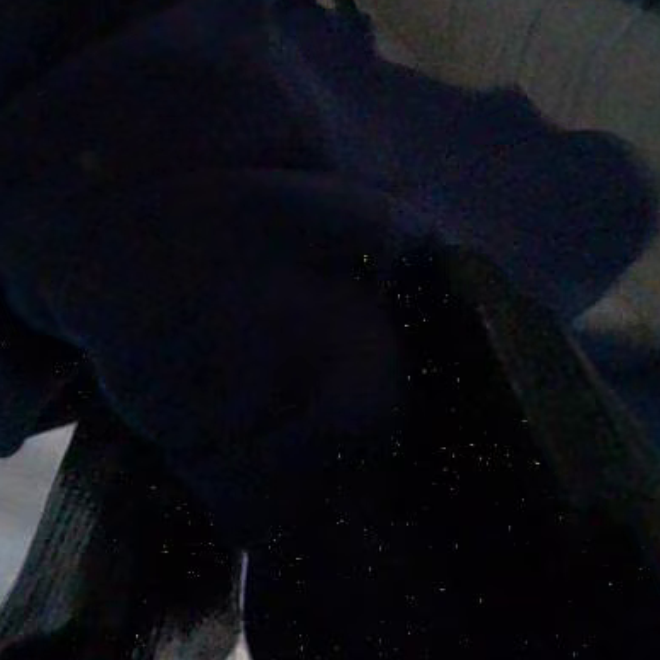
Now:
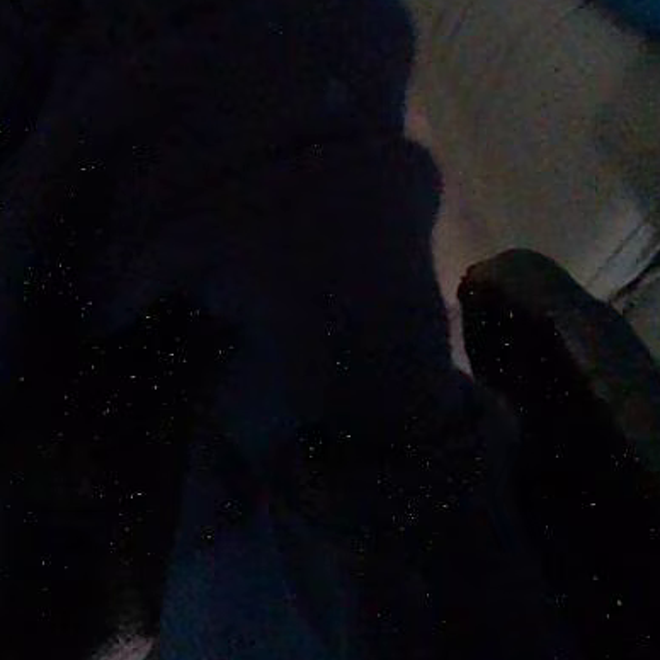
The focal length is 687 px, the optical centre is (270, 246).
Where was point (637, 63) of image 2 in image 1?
out of view
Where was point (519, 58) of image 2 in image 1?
[595, 77]
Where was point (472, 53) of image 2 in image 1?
[543, 85]
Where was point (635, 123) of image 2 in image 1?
out of view
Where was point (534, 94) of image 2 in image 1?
[621, 106]
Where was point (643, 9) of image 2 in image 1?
out of view
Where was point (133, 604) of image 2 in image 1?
on the gripper
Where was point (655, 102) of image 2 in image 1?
out of view
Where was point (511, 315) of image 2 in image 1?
on the gripper
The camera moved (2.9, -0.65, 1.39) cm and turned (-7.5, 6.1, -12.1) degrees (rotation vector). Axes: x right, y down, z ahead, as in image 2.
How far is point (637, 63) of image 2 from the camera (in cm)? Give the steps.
Same point in image 1: out of view, so can't triangulate
Depth by eye ≈ 36.9 cm
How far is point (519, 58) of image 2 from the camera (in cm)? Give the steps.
Same point in image 1: (595, 77)
Lens distortion: small
Corrected for the turn = (595, 77) rotated by (7.5, -6.1, 12.1) degrees = (556, 54)
Shift in x = 556 - 519 = 37 px
Pixels from centre = 556 - 270 = 286 px
Depth = (focal length · move right - pixels from centre · move ahead) / shift = (687 · 2.9 - 286 · 1.39) / 37 = (1992.3 - 397.54) / 37 = 1594.76 / 37 = 43.1 cm
